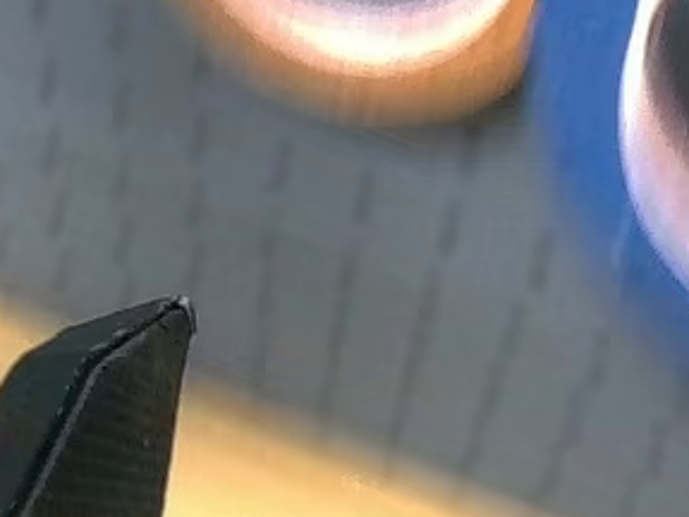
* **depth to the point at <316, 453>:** 30.2 cm
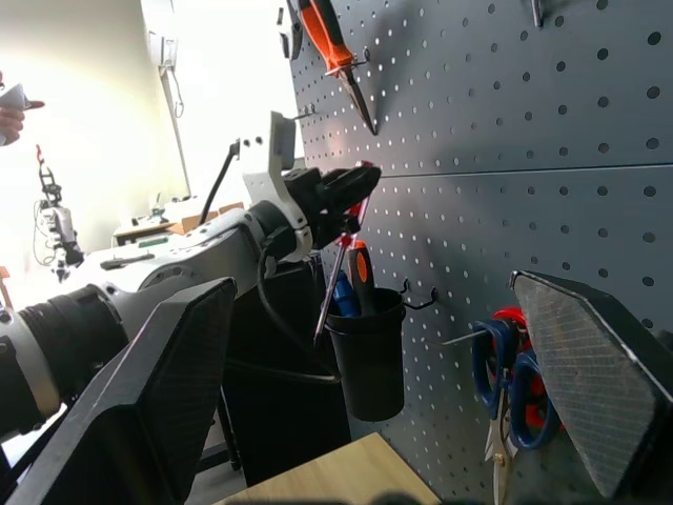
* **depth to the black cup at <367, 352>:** 37.8 cm
